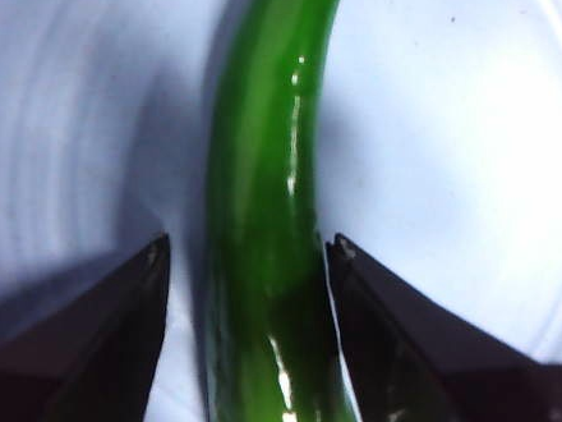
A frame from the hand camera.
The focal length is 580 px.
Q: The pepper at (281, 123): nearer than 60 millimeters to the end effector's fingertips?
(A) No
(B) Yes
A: B
